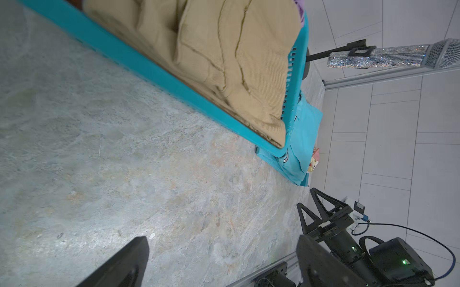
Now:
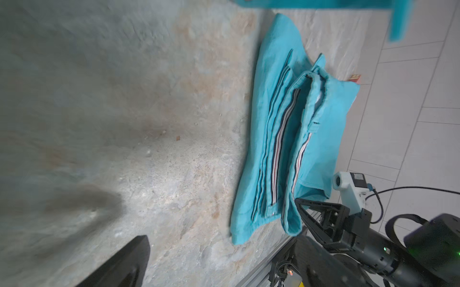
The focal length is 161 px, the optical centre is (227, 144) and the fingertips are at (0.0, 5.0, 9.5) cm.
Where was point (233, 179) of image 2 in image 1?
[228, 206]
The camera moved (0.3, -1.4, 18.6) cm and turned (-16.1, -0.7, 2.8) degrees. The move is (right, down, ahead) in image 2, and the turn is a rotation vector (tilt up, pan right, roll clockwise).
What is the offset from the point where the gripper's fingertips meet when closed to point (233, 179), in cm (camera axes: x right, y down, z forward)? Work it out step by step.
In image 1: (228, 206)
Lens distortion: small, but non-square pixels can throw off triangulation
Depth by eye ≈ 17.9 cm
Right of the camera ≈ 0.7 cm
Down from the camera ≈ 3.6 cm
Offset = (right, down, depth) − fingertips = (0.7, 3.6, 17.9) − (0.0, 5.0, 9.5) = (0.7, -1.4, 8.4) cm
Between the fingers? no
